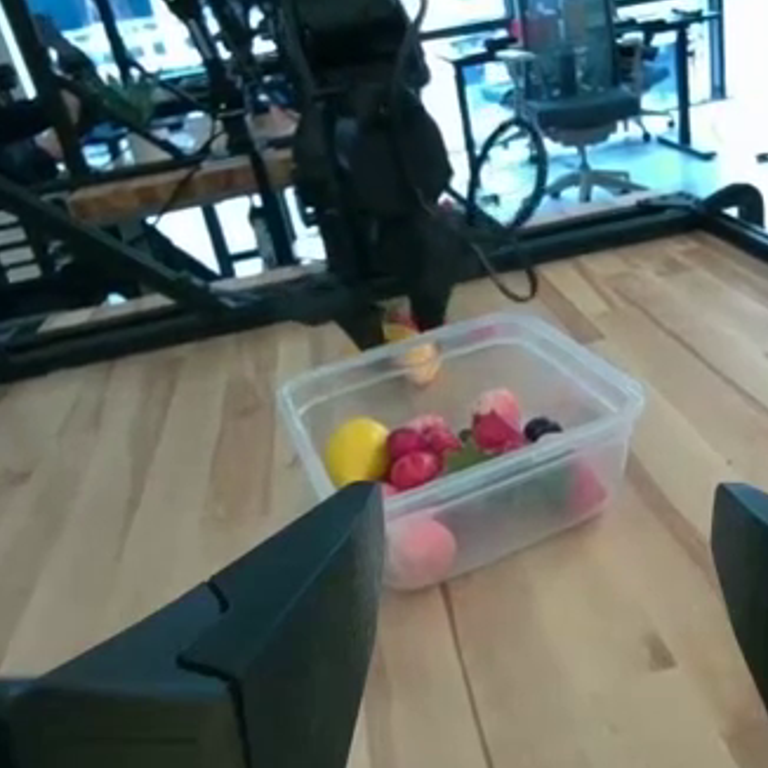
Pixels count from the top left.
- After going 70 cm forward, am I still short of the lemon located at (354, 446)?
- nope
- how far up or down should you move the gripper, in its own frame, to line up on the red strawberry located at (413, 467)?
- down 12.8 cm
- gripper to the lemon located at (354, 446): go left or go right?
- left
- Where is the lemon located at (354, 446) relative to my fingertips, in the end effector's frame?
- left 9.1 cm, down 12.6 cm, forward 29.5 cm
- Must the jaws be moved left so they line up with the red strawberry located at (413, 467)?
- yep
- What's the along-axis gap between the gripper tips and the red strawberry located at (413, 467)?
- 27.4 cm
